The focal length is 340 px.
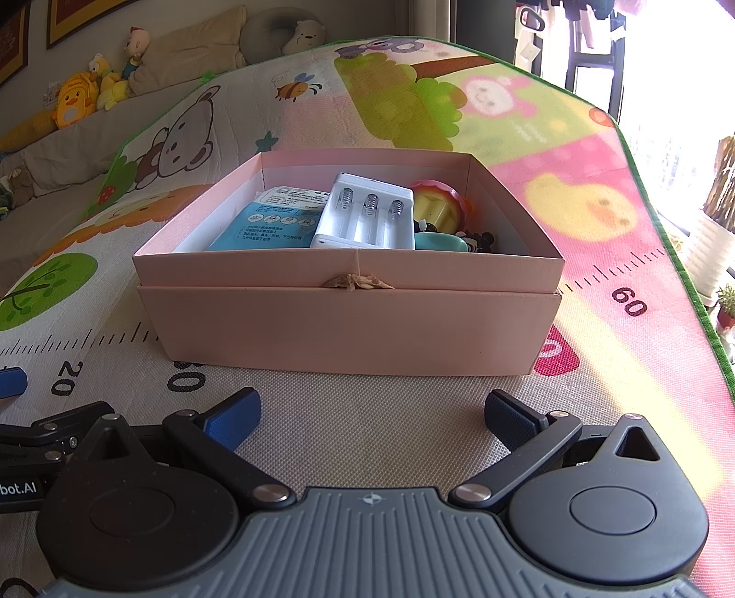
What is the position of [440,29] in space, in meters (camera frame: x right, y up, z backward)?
(0.165, 0.676, -0.608)

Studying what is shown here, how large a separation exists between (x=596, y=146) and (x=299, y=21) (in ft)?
3.781

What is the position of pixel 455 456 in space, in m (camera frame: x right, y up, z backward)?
(0.035, -0.061, -0.132)

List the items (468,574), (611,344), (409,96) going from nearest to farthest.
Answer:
(468,574)
(611,344)
(409,96)

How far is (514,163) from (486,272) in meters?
0.307

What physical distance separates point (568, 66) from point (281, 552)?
3531 mm

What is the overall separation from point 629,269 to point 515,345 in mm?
178

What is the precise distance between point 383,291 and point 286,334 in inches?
1.93

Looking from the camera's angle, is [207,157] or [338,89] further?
[207,157]

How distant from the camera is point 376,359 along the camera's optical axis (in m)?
0.158

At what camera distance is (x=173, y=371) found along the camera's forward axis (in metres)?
0.166

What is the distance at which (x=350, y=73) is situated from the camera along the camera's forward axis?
1.453 ft

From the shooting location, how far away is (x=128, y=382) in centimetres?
15.7

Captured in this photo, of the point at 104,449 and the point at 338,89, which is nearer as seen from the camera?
the point at 104,449

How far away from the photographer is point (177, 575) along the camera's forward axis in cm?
3.3

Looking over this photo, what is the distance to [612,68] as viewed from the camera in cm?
157.2

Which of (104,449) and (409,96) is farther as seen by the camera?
(409,96)

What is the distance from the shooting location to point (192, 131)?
0.551 m

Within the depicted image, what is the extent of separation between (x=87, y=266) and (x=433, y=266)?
348 millimetres

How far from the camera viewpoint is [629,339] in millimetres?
180

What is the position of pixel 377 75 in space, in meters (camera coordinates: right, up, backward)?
(0.008, 0.356, -0.432)

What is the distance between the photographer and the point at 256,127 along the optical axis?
48.3cm

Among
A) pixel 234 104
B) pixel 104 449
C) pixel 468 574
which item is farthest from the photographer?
pixel 234 104
